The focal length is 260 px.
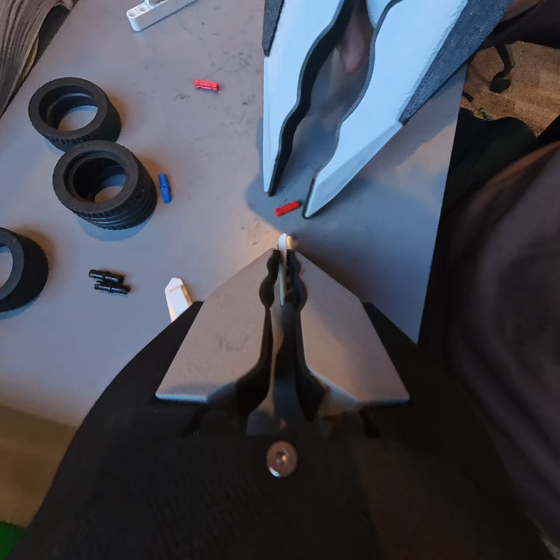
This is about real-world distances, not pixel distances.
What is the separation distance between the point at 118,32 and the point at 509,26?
0.896ft

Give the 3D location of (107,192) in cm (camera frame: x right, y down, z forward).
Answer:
(-10.2, -5.2, 15.4)

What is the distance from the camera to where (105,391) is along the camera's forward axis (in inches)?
2.63

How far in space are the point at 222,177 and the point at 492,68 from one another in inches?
60.21

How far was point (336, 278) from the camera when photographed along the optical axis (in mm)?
155

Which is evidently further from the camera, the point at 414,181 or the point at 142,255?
the point at 414,181

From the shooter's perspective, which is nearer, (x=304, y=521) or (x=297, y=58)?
(x=304, y=521)

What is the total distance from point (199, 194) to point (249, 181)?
32 mm

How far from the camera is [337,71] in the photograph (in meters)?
0.184

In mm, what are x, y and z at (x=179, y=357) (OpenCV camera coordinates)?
(-29, 22, 75)

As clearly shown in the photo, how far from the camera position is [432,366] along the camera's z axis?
0.072m

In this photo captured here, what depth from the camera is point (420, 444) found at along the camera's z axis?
55 mm

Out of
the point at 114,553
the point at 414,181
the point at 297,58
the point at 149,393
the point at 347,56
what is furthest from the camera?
the point at 414,181

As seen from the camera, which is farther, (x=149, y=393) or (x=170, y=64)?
(x=170, y=64)

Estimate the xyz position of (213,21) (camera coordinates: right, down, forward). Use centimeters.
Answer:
(-4.7, -18.5, 18.4)

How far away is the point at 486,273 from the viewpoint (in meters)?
0.178

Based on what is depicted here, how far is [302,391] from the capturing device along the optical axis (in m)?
0.076

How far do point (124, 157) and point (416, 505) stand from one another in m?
0.174

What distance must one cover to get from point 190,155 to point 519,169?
26.3cm

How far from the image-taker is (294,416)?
139 mm

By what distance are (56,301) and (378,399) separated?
16.6 centimetres

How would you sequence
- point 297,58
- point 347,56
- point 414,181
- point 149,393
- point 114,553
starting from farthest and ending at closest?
point 414,181 → point 347,56 → point 297,58 → point 149,393 → point 114,553

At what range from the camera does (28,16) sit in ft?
0.512
